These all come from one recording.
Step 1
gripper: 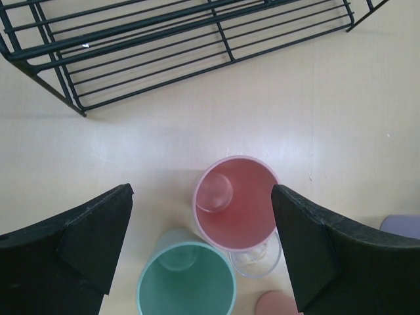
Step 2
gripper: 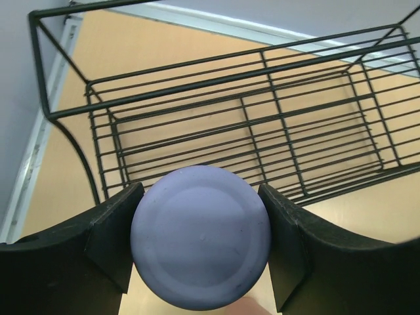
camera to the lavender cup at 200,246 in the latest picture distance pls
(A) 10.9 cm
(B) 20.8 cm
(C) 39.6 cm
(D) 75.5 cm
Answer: (A) 10.9 cm
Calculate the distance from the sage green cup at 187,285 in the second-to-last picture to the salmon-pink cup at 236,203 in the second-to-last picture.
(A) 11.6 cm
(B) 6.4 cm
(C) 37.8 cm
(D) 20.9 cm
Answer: (A) 11.6 cm
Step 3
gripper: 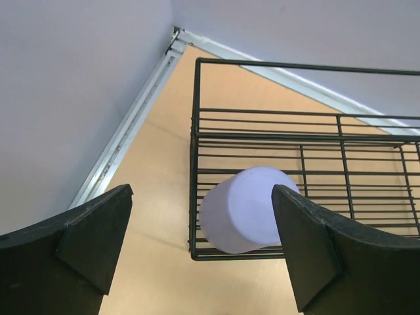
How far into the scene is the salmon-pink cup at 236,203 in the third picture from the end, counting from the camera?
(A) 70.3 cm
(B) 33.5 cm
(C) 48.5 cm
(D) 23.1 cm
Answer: (B) 33.5 cm
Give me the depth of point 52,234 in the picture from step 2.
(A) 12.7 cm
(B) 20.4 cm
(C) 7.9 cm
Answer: (C) 7.9 cm
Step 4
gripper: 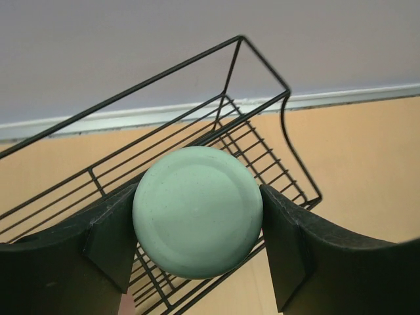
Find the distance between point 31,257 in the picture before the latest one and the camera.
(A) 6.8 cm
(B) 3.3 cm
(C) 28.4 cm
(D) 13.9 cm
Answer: (A) 6.8 cm
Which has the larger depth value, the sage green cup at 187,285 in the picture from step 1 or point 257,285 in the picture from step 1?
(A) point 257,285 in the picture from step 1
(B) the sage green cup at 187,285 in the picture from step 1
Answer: (A) point 257,285 in the picture from step 1
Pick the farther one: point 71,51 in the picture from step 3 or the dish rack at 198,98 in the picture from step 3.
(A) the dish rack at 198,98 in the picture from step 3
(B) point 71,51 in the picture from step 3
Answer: (B) point 71,51 in the picture from step 3
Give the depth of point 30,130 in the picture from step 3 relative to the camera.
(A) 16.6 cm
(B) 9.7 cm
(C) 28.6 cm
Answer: (C) 28.6 cm
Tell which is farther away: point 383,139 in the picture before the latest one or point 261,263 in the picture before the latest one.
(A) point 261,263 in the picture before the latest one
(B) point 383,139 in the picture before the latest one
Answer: (A) point 261,263 in the picture before the latest one
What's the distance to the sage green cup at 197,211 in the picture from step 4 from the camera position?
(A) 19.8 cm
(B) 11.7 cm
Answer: (B) 11.7 cm
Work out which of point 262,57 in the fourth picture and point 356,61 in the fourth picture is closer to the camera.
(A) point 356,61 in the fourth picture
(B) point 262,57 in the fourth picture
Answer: (B) point 262,57 in the fourth picture
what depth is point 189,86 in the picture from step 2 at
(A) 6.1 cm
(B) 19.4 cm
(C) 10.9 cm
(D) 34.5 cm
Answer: (B) 19.4 cm
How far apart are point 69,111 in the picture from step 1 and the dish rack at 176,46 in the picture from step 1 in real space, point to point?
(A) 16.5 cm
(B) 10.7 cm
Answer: (A) 16.5 cm
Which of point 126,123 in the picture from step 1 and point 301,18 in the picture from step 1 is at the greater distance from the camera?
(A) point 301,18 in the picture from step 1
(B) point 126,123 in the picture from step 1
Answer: (A) point 301,18 in the picture from step 1
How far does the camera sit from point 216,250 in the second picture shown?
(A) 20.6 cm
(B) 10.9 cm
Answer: (B) 10.9 cm
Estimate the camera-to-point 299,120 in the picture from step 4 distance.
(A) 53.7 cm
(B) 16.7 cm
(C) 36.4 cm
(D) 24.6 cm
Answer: (A) 53.7 cm
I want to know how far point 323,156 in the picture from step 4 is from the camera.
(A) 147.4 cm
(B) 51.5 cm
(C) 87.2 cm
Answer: (B) 51.5 cm
